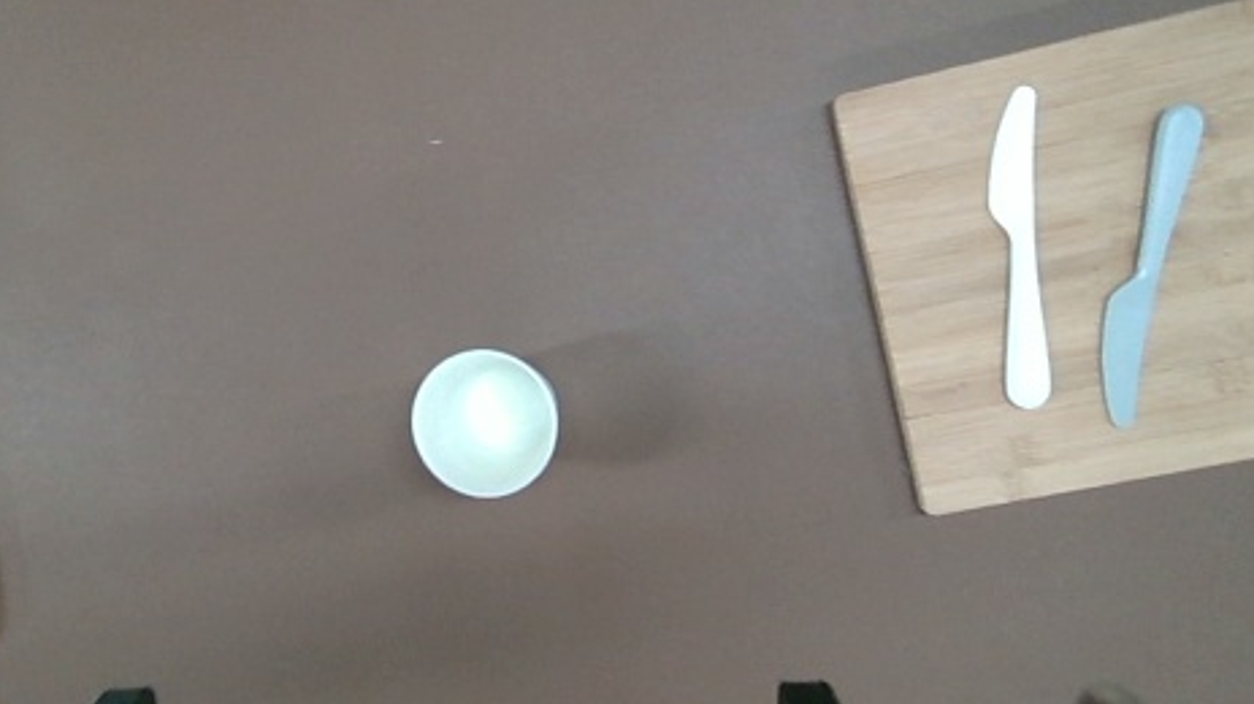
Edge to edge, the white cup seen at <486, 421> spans 8 centimeters.
